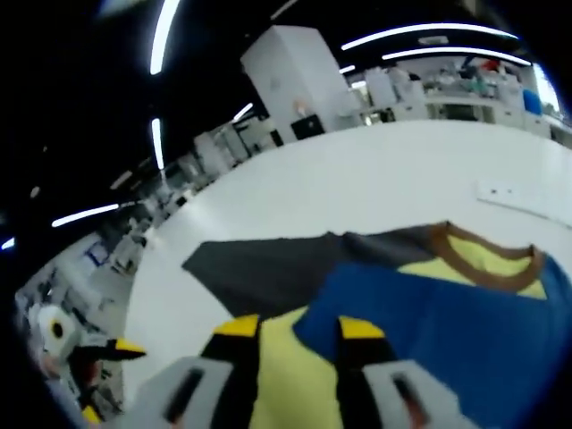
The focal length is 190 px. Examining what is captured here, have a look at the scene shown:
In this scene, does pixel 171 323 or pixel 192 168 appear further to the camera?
pixel 192 168

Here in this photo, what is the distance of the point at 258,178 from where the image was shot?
728 mm

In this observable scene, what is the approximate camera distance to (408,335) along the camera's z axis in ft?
0.329

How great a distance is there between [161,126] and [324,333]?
16.746 feet

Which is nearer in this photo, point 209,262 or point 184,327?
point 184,327

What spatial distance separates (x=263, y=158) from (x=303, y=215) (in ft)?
3.428

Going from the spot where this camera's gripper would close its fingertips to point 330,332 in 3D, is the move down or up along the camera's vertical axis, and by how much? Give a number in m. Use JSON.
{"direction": "down", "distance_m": 0.025}

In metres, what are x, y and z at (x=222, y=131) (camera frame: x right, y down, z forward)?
(-2.338, -3.203, 5.091)

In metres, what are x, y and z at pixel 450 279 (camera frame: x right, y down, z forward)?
(0.129, 0.040, 0.112)

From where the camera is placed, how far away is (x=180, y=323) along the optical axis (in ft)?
0.717

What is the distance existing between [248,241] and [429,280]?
0.281 meters

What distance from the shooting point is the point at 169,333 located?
209 millimetres

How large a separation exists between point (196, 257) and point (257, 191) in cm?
28.3

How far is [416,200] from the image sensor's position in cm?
22.0

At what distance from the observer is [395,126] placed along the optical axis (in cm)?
60.0

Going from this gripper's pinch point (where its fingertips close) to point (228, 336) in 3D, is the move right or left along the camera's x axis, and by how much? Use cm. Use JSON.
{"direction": "left", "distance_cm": 4.8}

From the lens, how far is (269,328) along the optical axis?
155 mm

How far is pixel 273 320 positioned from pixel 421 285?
13.6 cm

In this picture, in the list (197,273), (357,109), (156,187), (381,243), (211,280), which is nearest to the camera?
(381,243)

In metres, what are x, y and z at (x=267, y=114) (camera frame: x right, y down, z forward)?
(-0.450, -1.937, 2.659)

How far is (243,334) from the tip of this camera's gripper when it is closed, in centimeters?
5.5

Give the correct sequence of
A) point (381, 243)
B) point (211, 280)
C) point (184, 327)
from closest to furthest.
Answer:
point (381, 243)
point (184, 327)
point (211, 280)

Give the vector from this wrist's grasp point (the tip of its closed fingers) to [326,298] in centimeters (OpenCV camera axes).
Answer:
(1.8, 0.6, 3.2)

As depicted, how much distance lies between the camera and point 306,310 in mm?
159

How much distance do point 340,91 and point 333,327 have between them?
3.138 m

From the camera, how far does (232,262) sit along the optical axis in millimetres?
287

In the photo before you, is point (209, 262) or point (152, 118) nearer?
point (209, 262)
